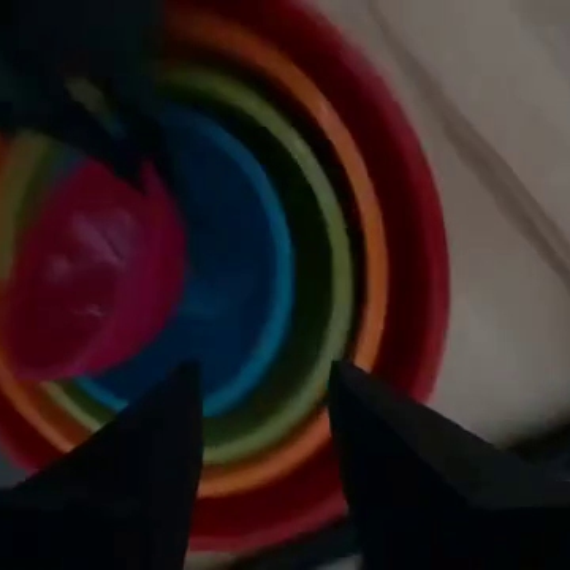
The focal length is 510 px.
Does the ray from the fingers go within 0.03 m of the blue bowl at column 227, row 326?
no
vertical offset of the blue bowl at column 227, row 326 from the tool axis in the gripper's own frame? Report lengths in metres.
0.051 down
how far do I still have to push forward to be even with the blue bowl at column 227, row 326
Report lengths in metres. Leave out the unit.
0.132
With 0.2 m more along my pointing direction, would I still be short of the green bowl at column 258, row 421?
no
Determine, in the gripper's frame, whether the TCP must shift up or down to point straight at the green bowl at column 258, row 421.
down
